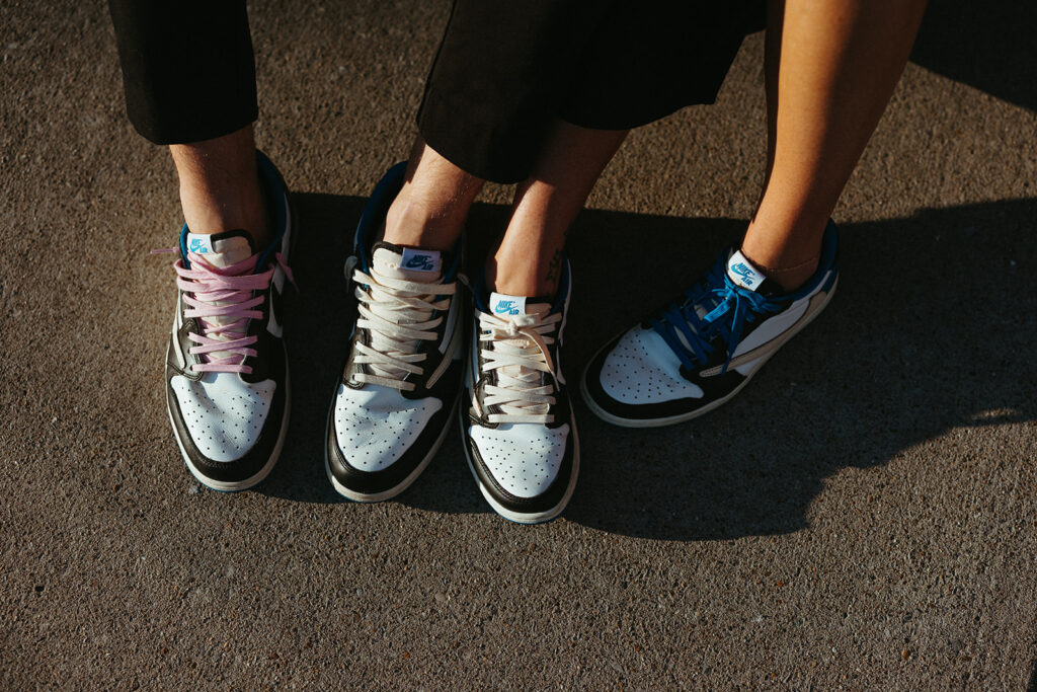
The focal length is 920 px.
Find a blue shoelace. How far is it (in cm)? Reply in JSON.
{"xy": [714, 319], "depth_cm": 76.8}
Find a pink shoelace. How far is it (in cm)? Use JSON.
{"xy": [232, 307], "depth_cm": 73.6}
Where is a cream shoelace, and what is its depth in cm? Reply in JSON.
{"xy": [395, 325], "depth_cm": 73.2}
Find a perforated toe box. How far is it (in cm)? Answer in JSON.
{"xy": [223, 413], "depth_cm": 74.7}
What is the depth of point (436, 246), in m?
0.719
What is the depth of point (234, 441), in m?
0.745
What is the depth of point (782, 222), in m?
0.697
